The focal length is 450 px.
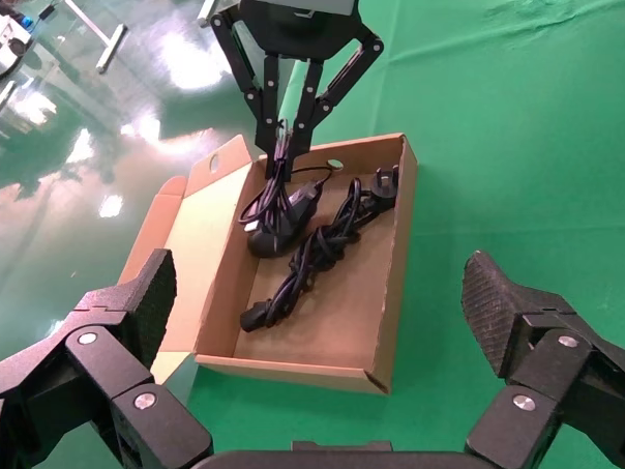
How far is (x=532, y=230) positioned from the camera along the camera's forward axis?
0.388m

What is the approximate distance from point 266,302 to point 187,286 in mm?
120

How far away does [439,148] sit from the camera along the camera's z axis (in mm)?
482

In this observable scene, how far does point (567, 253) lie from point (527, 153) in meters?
0.112

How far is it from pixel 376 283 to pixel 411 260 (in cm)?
3.9

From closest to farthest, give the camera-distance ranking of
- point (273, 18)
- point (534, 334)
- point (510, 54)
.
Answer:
1. point (534, 334)
2. point (273, 18)
3. point (510, 54)

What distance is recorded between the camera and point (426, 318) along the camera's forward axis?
1.284 feet

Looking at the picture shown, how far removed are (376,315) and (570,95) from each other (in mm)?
282

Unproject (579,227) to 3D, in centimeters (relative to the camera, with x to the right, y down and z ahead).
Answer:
(21.6, -0.6, 37.2)

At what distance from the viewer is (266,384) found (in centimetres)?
42.7

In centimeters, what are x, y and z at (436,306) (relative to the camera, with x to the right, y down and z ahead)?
(10.6, 6.3, 39.3)

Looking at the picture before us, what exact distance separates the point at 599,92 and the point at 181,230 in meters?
0.492

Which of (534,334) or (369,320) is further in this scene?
(369,320)

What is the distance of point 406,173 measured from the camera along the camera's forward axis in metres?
0.447

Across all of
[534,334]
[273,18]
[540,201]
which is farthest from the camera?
[540,201]

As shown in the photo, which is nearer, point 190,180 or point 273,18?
point 273,18

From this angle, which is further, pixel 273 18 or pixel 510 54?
pixel 510 54

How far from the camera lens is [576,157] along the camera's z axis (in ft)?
1.336

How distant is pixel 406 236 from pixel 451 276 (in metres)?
0.059

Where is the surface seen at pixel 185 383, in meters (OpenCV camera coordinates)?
(-0.136, 0.160, 0.473)

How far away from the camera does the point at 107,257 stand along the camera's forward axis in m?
0.733

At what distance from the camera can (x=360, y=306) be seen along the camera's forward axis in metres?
0.425

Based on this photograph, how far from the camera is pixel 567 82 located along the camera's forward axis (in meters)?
0.453
